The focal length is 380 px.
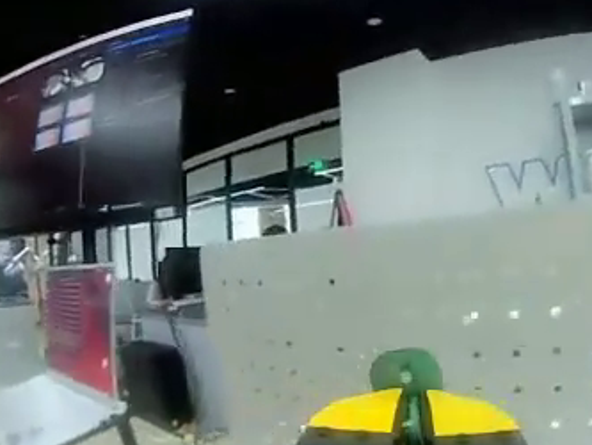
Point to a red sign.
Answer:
(79, 326)

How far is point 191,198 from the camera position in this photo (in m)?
5.66

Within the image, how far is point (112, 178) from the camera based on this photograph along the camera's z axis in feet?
1.82

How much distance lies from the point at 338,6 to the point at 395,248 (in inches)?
99.64

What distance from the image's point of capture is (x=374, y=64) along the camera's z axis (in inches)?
115.24

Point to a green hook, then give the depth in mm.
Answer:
(404, 371), 111 mm

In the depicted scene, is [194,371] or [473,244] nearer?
[473,244]

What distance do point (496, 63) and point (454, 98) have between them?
0.45 meters

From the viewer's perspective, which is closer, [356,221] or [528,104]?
[528,104]

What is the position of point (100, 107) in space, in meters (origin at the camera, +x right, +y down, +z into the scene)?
(-0.354, -0.187, 0.572)

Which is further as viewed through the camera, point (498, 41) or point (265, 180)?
point (265, 180)

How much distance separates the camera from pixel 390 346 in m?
0.24

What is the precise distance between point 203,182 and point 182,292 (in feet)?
9.27

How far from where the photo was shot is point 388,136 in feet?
9.24

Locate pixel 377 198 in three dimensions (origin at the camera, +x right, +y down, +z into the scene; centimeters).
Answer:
(62.5, -18.4, 283.6)

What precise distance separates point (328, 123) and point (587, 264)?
13.111 ft

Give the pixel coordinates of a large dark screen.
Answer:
(84, 143)

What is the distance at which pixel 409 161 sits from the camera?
2713mm

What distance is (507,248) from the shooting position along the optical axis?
7.62 inches

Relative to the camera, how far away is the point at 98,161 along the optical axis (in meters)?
0.56
